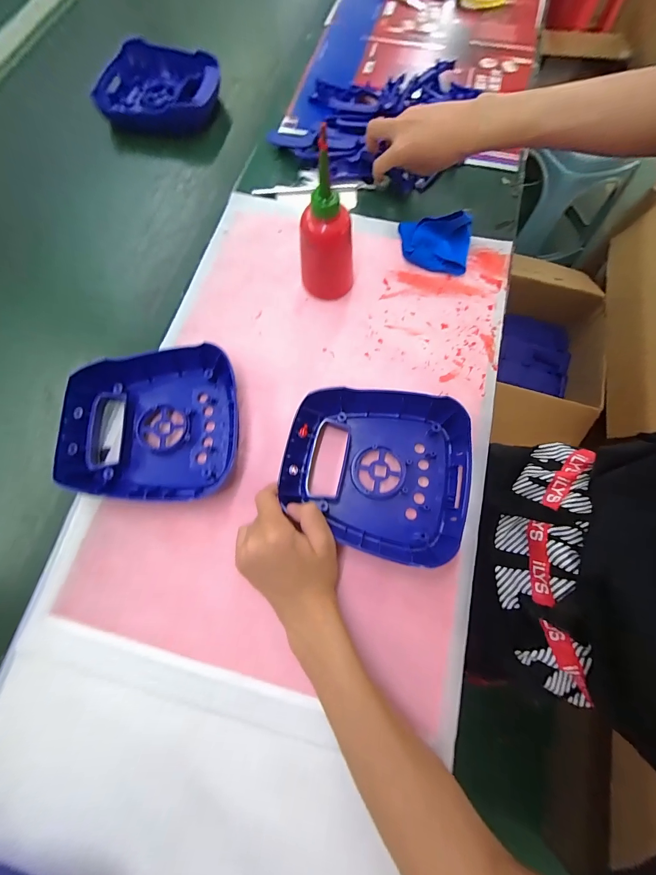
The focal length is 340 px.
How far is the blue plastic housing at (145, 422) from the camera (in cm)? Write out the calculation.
Endpoints: (59, 422), (238, 422)
True size: about 19.2 cm
Size in pixels = 238 - 59 = 179 px
Distance from the camera = focal length * true size / size in pixels = 340 * 19.2 / 179 = 36.5 cm
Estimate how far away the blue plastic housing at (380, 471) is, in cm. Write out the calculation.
Endpoints: (277, 481), (471, 481)
True size: about 19.8 cm
Size in pixels = 471 - 277 = 194 px
Distance from the camera = focal length * true size / size in pixels = 340 * 19.8 / 194 = 34.7 cm
